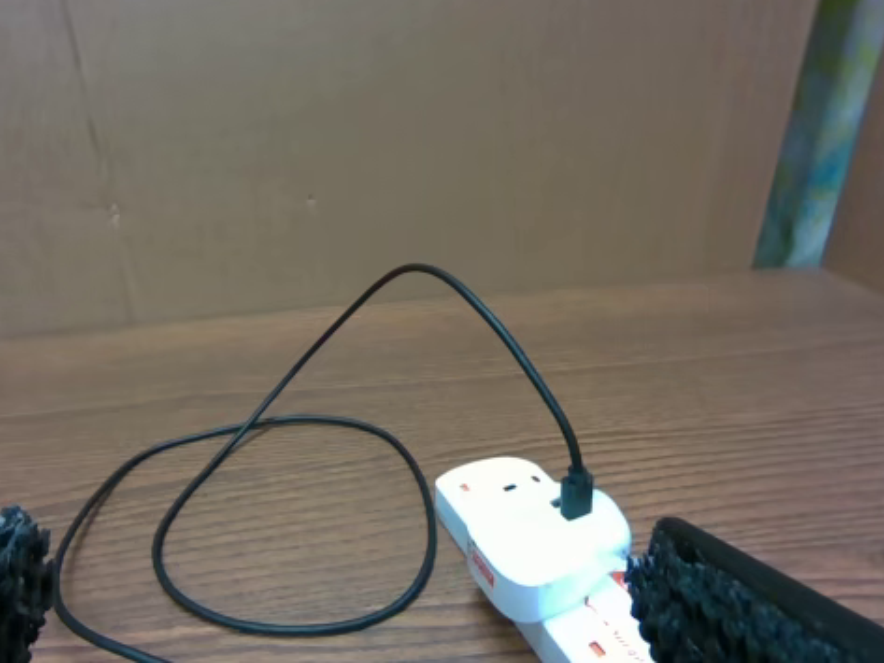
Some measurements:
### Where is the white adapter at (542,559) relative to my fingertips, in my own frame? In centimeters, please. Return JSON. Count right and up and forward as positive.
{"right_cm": 8.0, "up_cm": -12.7, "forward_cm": 12.2}

